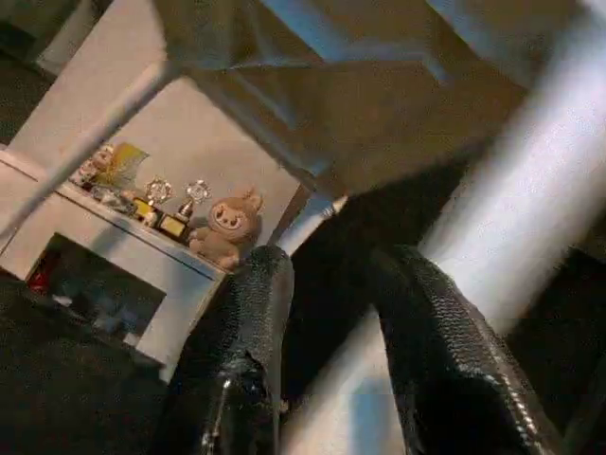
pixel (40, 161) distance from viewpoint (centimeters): 99.9
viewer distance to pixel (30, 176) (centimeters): 67.0
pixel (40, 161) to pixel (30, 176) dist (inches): 15.8
